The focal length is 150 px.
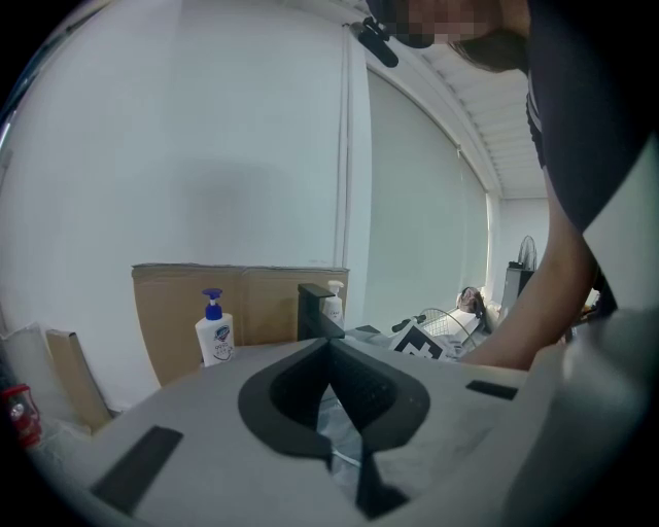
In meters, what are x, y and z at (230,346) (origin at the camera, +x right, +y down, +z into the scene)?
(-0.199, 0.167, 0.262)

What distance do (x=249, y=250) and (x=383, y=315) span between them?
850 mm

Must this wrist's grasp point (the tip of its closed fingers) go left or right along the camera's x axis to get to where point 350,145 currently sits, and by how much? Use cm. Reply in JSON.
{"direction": "right", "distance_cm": 6.9}

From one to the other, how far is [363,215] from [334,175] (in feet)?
0.556

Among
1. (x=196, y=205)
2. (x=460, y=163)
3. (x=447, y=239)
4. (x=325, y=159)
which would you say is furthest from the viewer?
(x=460, y=163)

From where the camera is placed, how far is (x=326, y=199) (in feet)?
1.557

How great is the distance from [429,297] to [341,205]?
1198 millimetres

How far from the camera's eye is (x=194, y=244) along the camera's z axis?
1.039 ft

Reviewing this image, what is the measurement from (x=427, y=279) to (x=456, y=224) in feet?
2.628

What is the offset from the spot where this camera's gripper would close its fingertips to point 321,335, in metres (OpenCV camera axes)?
(-0.021, 0.074, 0.153)

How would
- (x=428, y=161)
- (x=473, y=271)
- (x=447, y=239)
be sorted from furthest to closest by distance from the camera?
(x=473, y=271) > (x=447, y=239) > (x=428, y=161)

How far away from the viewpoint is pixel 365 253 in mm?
527

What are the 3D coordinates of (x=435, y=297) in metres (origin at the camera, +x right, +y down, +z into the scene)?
(0.969, 0.313, 1.248)

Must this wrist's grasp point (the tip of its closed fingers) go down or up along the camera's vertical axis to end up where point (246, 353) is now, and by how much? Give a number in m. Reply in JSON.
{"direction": "down", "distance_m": 0.163}

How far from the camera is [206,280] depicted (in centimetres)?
32.1

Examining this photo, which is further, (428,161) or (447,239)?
(447,239)

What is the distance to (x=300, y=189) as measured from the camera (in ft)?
1.421

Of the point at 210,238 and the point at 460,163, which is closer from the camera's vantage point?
the point at 210,238

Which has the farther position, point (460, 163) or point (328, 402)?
point (460, 163)

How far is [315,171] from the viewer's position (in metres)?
0.449

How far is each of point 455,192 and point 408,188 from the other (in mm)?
956

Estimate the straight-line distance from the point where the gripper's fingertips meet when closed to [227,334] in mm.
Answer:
265

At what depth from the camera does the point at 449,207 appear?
124.0cm

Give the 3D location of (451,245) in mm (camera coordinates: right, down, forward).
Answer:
(1222, -184, 1316)

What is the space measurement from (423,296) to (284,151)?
1314mm

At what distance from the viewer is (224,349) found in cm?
24.7

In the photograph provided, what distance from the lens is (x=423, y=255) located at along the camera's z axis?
106.3 cm
